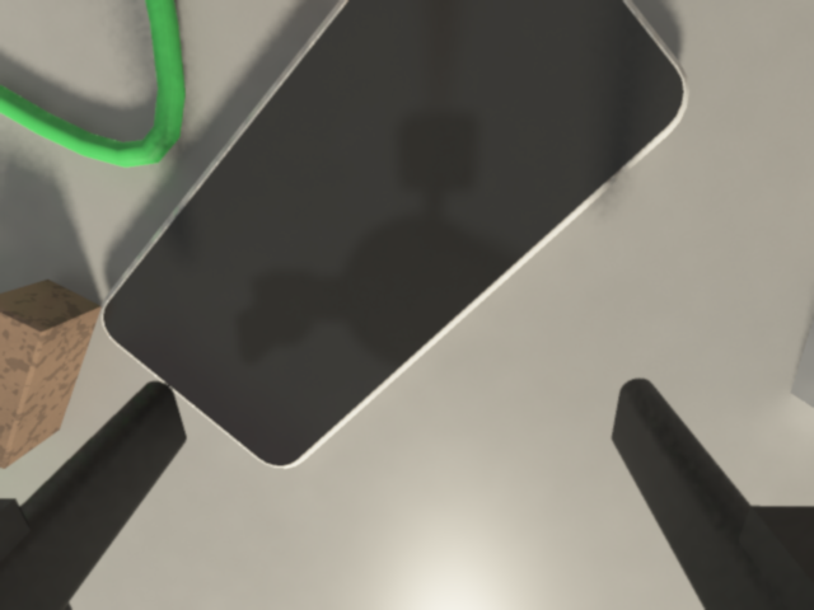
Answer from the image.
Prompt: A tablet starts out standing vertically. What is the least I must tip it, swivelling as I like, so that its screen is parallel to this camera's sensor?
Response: around 72 degrees

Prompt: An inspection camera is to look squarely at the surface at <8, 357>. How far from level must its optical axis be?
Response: around 90 degrees

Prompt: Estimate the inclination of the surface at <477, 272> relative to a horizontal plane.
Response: around 0 degrees

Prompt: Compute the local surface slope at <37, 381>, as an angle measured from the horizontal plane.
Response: around 89 degrees

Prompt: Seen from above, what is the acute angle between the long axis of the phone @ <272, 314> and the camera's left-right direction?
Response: around 45 degrees

